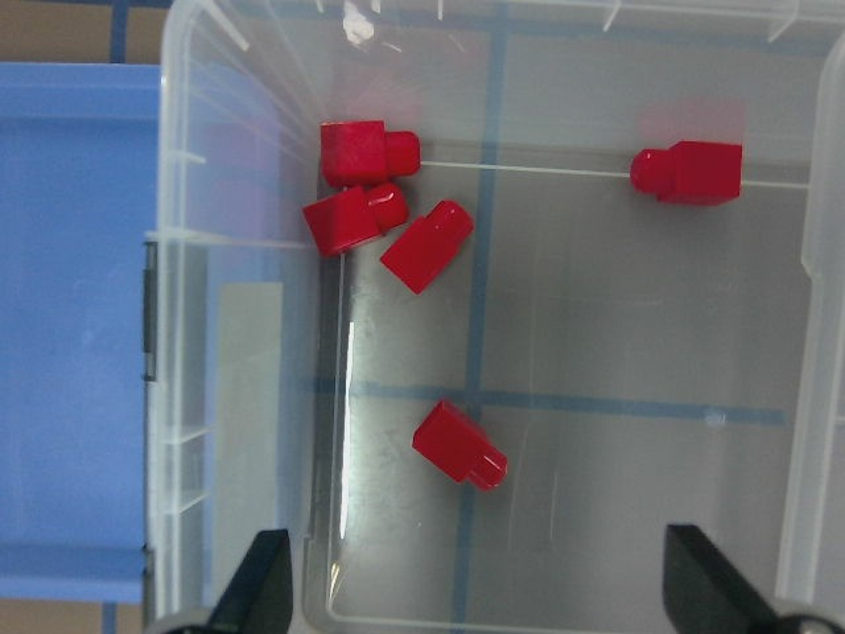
the lone block located at (460, 444) width, estimated ... 34 mm
the lone block located at (460, 444) longest visible dimension ... 60 mm
